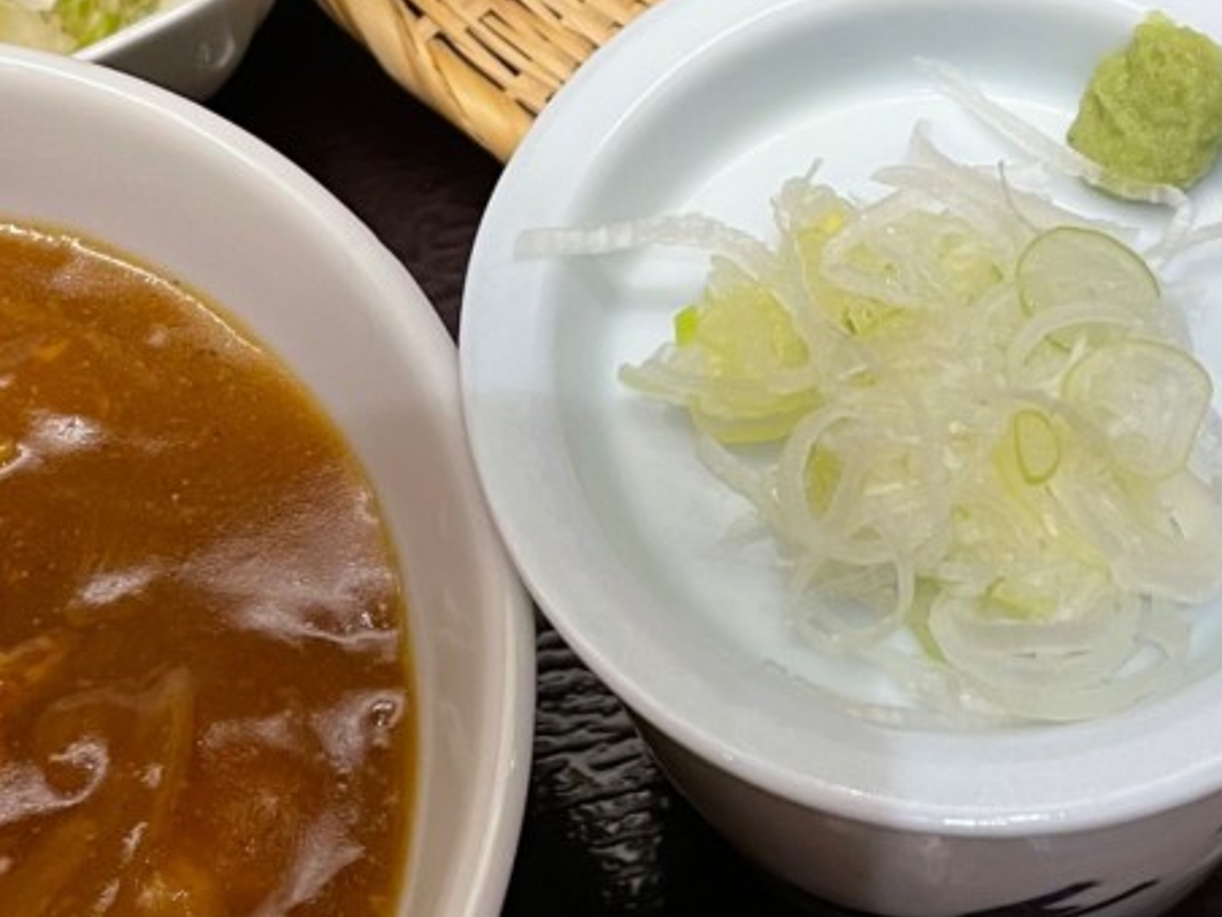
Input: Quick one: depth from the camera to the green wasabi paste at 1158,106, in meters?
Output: Roughly 0.269 meters.
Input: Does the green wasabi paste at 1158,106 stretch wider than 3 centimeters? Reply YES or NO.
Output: NO.
